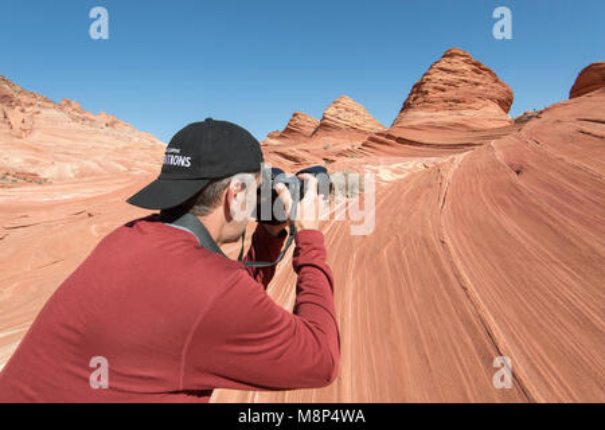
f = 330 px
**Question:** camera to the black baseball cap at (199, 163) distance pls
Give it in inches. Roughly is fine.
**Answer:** Roughly 24 in from the viewpoint.

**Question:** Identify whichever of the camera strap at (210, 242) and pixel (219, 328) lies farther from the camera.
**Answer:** That would be the camera strap at (210, 242).

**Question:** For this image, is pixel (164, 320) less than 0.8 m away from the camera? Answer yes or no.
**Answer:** yes

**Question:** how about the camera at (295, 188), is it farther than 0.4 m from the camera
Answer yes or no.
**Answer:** yes

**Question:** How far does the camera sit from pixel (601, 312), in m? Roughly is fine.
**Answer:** The depth is 0.78 m.

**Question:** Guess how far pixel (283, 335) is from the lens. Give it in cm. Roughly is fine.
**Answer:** About 50 cm from the camera.

